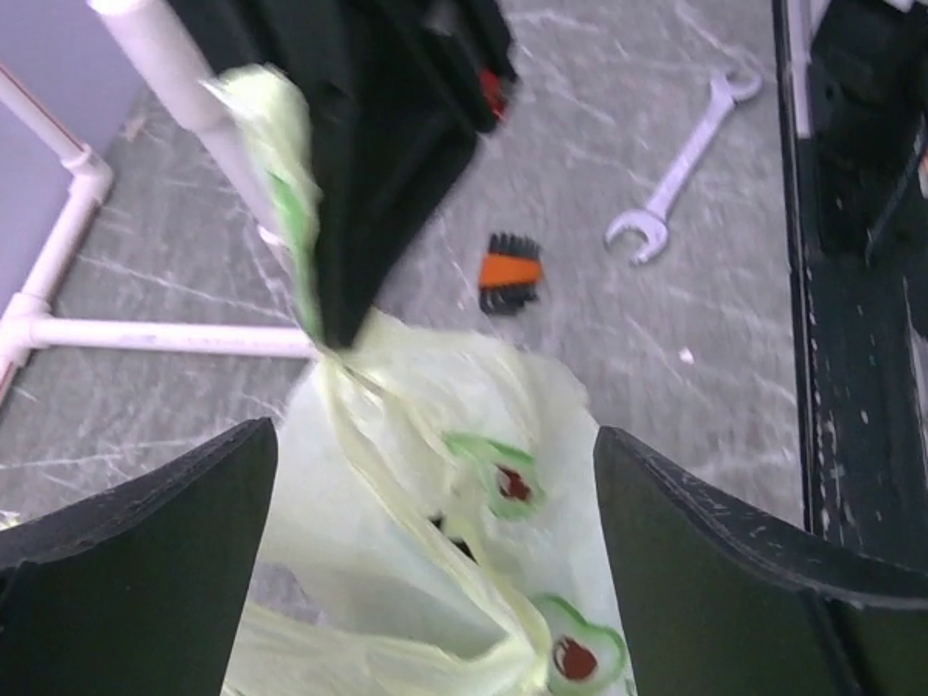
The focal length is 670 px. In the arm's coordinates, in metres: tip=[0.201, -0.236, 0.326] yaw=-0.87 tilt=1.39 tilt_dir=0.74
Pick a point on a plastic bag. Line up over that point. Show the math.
Plastic bag: pixel (437, 432)
Going straight down, the gripper lands at: (572, 621)
Offset right in the image ~ -0.021 m
Offset up in the image ~ 0.034 m
Image right, in the arm's axes = (cos(yaw), sin(yaw)) = (cos(-0.87), sin(-0.87)) = (0.645, -0.764)
Image up, in the arm's axes = (-sin(yaw), cos(yaw)) = (0.764, 0.645)
Move = offset right * image right + offset up * image up = -0.021 * (0.645, -0.764) + 0.034 * (0.764, 0.645) = (0.012, 0.038) m
New position = tip + move = (0.201, -0.236) + (0.012, 0.038) = (0.213, -0.198) m
Length of the move = sqrt(0.012**2 + 0.038**2) = 0.040 m
Lined up before moving (within 0.02 m)? 0.040 >= 0.02, so no
